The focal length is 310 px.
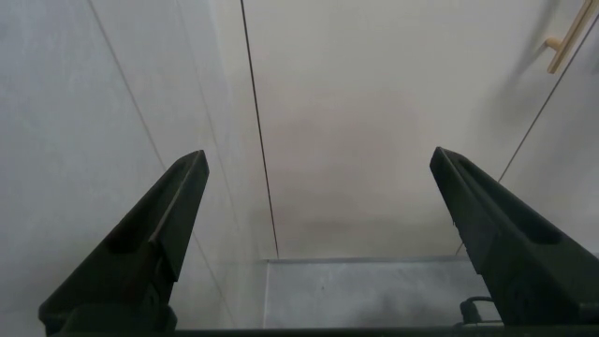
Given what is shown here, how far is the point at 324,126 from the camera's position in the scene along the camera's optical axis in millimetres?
463

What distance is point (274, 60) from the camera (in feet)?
1.28

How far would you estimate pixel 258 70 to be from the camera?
39.9 centimetres

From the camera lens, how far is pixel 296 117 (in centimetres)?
45.2

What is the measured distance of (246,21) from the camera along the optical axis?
0.35m

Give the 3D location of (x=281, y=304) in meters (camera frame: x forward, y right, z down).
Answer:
(0.677, -0.038, 0.294)

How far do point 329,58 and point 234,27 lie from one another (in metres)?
0.12

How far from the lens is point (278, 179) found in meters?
0.54

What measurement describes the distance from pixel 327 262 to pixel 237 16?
1.883ft

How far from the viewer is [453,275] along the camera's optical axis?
2.374 ft

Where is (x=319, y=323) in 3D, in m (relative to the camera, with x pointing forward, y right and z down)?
(0.663, 0.046, 0.329)

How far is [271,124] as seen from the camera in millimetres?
461

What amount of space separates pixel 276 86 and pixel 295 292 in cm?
47.9

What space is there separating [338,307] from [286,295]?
0.12 m

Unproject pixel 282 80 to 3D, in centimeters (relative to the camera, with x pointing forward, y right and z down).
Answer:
(41.0, -2.2, -12.2)

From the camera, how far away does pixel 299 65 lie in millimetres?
394
